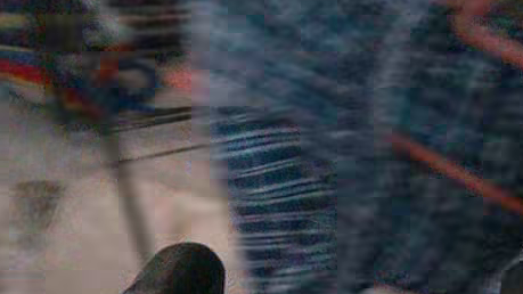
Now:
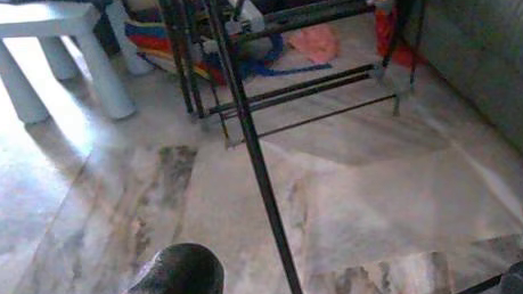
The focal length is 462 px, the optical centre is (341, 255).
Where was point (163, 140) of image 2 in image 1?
[22, 174]
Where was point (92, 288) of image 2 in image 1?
out of view
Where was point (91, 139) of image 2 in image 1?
out of view
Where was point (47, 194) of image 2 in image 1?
out of view
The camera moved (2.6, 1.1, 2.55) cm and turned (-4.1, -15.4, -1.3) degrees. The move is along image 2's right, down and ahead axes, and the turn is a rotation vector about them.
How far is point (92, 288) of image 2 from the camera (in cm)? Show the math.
Same point in image 1: out of view, so can't triangulate
Depth ≈ 90.3 cm
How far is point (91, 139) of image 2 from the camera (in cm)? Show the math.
Same point in image 1: out of view, so can't triangulate
Depth ≈ 115.6 cm
